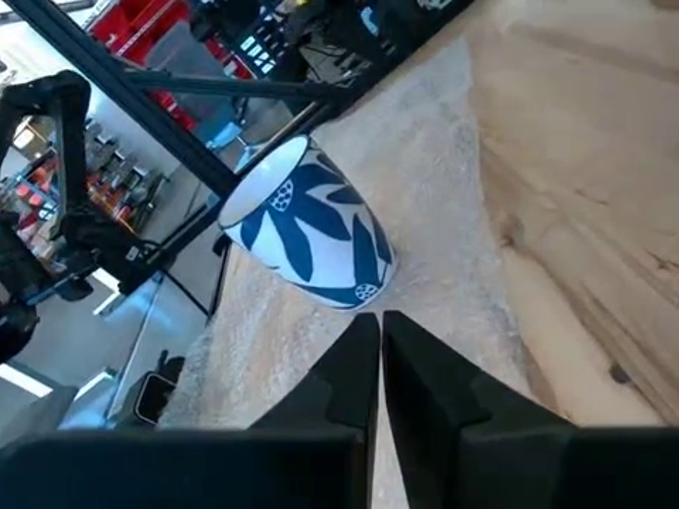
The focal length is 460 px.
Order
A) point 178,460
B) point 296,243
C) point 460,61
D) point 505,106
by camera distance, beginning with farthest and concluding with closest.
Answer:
point 460,61 > point 505,106 > point 296,243 > point 178,460

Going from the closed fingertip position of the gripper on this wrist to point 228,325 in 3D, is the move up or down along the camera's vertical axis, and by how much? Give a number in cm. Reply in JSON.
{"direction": "down", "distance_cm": 5.0}

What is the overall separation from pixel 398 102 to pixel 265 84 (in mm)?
204

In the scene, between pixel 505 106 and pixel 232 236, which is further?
pixel 505 106

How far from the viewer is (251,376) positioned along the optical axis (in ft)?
1.169

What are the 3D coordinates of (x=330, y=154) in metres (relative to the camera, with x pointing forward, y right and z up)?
(0.575, -0.011, 0.124)

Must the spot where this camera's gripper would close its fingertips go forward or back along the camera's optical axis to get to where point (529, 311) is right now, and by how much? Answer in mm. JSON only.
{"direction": "forward", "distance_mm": 114}

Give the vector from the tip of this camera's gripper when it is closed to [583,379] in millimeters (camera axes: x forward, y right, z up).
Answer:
(74, 87, -32)

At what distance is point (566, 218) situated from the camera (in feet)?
0.809

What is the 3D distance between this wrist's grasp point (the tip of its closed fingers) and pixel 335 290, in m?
0.196

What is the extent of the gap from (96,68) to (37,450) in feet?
2.175

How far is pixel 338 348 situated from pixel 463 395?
0.024 m

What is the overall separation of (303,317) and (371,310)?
0.074 m

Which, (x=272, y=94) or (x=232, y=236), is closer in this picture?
(x=232, y=236)

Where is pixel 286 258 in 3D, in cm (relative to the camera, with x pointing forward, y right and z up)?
(28.2, -3.2, -0.2)

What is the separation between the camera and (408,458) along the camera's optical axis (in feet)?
0.278

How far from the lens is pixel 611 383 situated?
0.175 m

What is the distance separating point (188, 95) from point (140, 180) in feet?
11.698

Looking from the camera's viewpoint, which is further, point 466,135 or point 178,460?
point 466,135

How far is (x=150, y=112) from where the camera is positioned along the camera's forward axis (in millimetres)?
622

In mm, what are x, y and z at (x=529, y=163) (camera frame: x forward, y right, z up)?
(300, 125, 60)

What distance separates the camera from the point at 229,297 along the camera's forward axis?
1.599ft

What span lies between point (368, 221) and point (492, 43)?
28.9 cm

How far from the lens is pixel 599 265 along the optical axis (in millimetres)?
213

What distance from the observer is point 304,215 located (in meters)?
0.271

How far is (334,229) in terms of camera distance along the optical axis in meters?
0.283

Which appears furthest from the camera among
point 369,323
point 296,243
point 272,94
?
point 272,94
